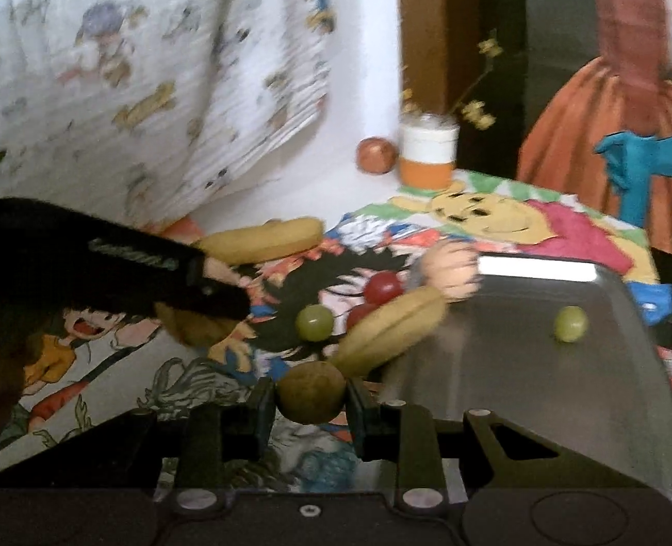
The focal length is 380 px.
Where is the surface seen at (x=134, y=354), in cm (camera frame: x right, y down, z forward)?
(-14.3, 5.8, 24.3)

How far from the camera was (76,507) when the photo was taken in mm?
42

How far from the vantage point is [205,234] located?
0.42 metres

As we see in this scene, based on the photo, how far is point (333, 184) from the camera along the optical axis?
0.56 metres

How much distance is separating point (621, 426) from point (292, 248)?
31.6 cm

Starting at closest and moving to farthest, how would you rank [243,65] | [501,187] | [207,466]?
[207,466] → [243,65] → [501,187]

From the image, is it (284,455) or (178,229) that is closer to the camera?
(284,455)

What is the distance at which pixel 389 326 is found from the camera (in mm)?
222

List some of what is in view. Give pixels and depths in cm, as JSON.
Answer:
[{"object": "tray", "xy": [538, 269], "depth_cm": 32.2}]

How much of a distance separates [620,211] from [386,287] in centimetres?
66.3

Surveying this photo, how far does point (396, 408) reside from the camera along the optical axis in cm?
9.2

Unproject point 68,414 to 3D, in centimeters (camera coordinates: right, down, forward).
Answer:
(-17.4, 9.1, 19.4)

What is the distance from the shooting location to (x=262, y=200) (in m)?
0.50

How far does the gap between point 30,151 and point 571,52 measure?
0.84 metres

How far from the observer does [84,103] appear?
248mm

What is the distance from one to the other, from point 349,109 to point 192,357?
0.50 meters

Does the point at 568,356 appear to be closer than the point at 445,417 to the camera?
No

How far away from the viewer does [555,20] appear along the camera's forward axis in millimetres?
533
